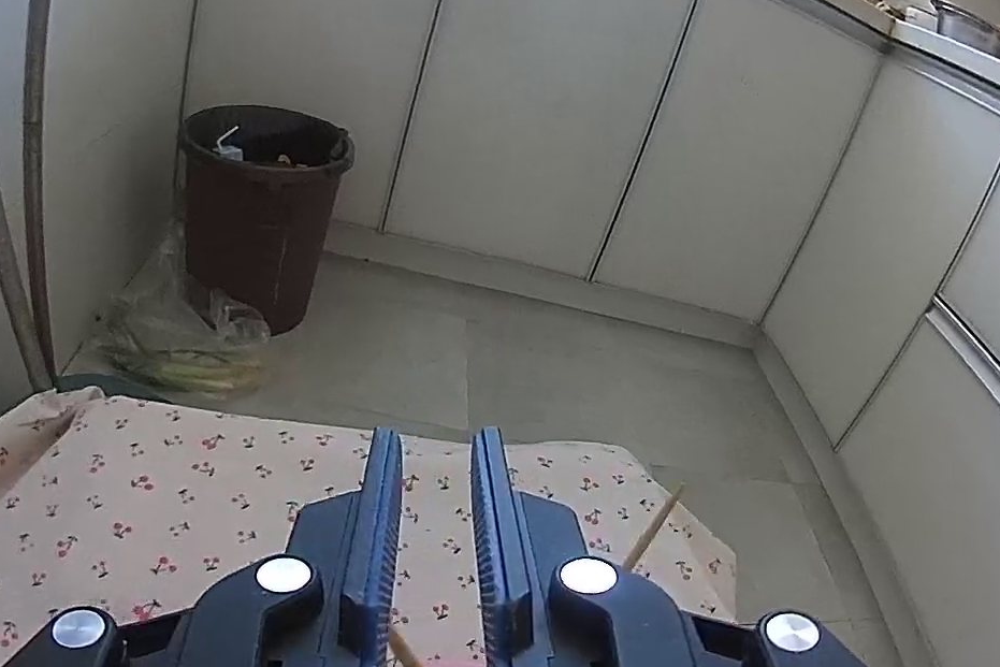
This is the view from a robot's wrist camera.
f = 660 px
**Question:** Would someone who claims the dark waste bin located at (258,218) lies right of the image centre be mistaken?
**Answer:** Yes.

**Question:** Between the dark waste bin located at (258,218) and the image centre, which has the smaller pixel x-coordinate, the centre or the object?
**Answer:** The object.

